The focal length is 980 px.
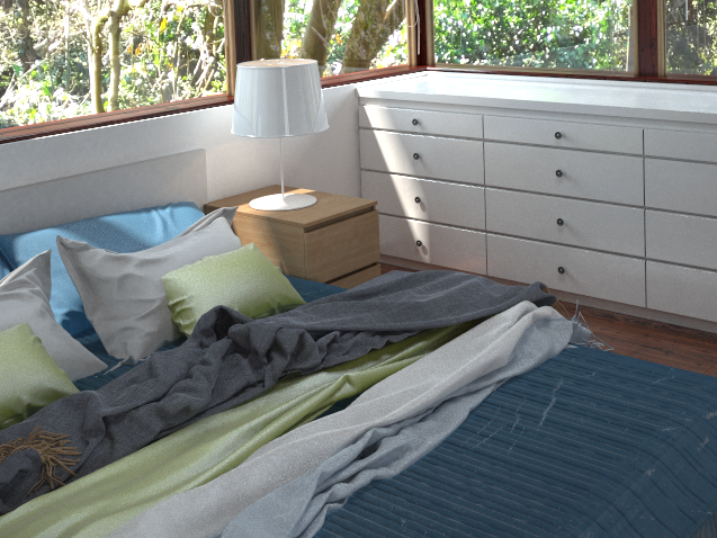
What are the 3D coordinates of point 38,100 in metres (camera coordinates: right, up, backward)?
(-1.21, 0.63, -3.73)

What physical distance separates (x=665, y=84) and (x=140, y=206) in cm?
237

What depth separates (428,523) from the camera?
226 cm

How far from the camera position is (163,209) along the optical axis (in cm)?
390

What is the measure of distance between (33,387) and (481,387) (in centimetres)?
120

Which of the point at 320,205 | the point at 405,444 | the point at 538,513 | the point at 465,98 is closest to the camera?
the point at 538,513

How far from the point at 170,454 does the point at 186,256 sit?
1088 mm

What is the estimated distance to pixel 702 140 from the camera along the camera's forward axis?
12.3ft

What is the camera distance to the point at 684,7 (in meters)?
4.34

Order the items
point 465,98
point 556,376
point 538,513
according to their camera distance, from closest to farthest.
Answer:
1. point 538,513
2. point 556,376
3. point 465,98

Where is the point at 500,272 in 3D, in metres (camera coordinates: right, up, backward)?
(0.64, -0.02, -4.55)

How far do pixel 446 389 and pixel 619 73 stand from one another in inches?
99.6

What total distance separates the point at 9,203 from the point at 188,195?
789 millimetres

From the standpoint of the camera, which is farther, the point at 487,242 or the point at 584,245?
the point at 487,242

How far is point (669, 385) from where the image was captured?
9.30 feet

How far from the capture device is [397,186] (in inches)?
190

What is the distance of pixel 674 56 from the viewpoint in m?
4.44

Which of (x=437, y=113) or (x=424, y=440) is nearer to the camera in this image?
(x=424, y=440)

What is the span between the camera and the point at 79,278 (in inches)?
129

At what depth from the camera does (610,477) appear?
240 centimetres

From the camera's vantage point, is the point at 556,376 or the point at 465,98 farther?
the point at 465,98

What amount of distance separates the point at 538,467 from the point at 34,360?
1378 millimetres

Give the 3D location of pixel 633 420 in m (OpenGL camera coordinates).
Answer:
(0.71, -0.38, -2.65)
